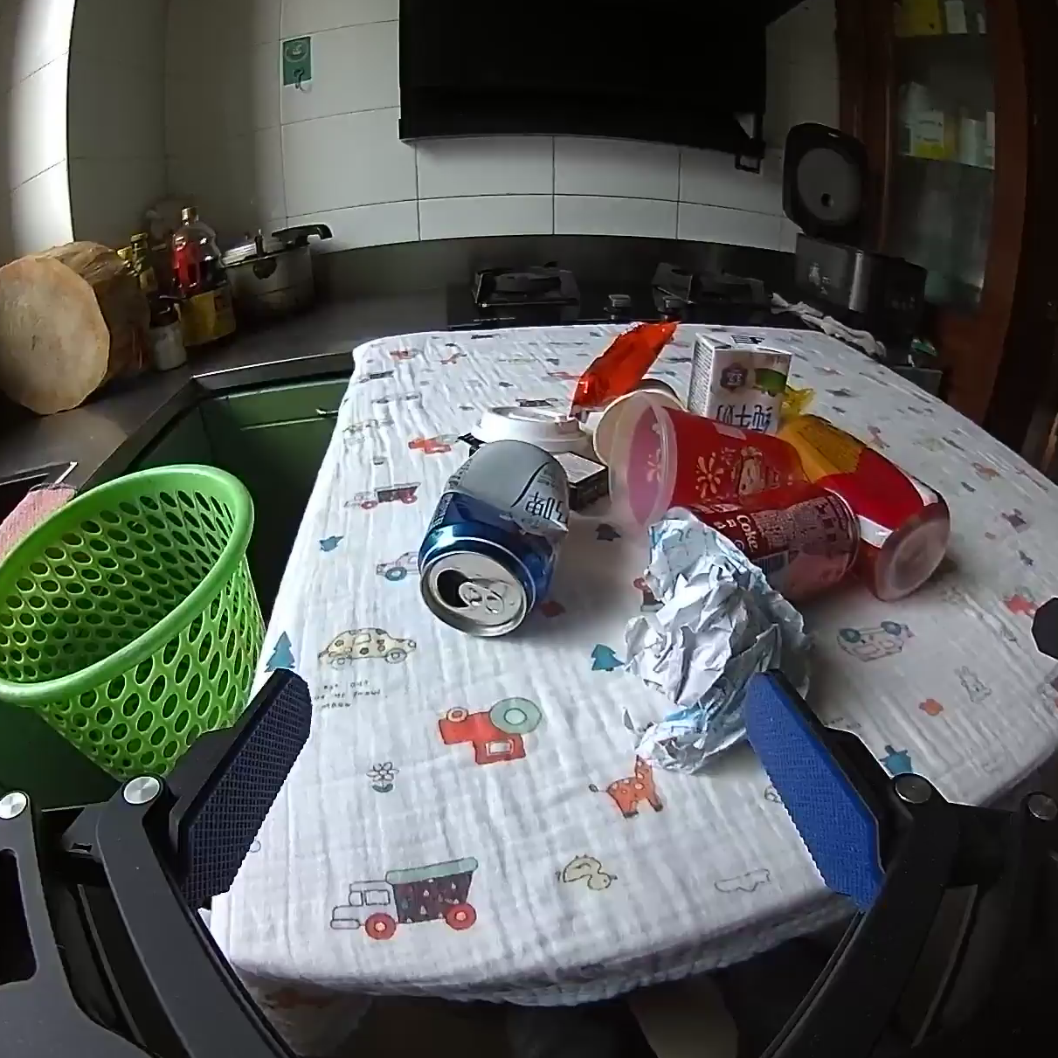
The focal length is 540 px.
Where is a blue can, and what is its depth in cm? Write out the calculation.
Location: (494, 540)
Opposite edges: (433, 512), (557, 559)
Size in pixels = sqrt((557 - 433)**2 + (559 - 512)**2) = 133 px
True size ~ 6.6 cm
Distance from the camera = focal length * true size / size in pixels = 540 * 6.6 / 133 = 26.8 cm
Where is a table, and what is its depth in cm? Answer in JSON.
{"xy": [489, 937], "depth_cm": 14.8}
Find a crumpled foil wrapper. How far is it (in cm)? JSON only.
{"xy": [706, 640], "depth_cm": 18.9}
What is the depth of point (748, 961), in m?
0.15
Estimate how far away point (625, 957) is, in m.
0.14
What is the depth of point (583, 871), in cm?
17.0
